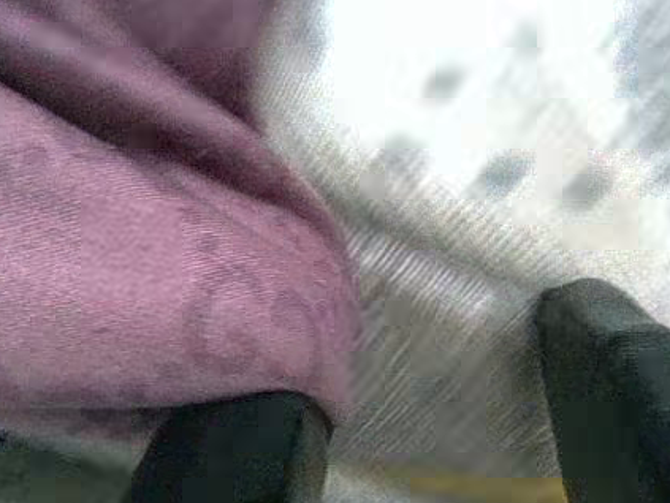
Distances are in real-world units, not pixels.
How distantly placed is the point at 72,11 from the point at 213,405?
0.044 metres

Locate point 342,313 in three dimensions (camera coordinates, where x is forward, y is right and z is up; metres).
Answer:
(0.083, 0.001, -0.008)

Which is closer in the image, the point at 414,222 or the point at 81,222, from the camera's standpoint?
the point at 81,222

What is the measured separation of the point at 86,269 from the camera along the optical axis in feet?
0.207

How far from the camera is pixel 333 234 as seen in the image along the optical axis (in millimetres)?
85

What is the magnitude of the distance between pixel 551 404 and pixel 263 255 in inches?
2.08

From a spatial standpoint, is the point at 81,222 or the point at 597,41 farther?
the point at 597,41

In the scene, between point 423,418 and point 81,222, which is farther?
point 423,418

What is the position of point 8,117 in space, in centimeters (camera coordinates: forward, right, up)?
(6.9, -3.3, 1.3)

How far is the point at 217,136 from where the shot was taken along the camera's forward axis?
2.91 inches

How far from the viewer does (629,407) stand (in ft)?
0.207

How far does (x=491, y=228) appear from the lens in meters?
0.089

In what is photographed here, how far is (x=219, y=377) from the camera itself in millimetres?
64

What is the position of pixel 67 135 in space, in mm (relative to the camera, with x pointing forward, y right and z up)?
(70, -28, 12)

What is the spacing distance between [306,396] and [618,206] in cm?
5.3

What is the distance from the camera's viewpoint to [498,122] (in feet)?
0.283

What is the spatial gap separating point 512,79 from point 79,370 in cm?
6.3

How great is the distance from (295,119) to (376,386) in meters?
0.042

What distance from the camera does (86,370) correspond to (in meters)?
0.062

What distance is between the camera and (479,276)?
92mm
